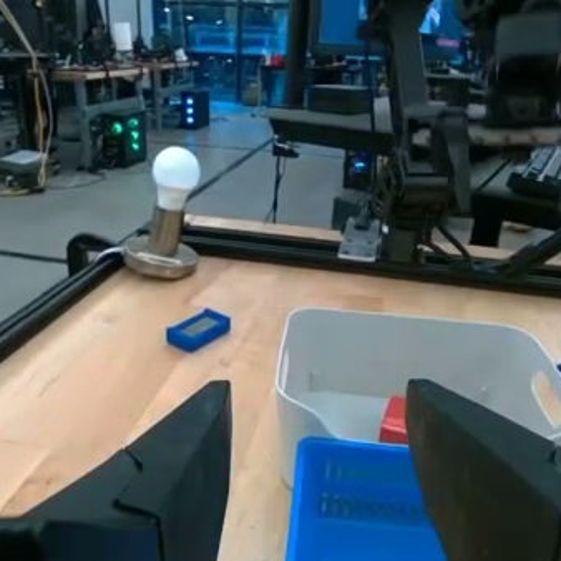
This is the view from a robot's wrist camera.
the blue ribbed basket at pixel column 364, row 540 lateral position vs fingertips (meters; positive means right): 0.050
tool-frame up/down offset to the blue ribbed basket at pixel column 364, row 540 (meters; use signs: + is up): -0.195
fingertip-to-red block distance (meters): 0.305
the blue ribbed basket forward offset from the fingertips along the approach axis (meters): 0.166
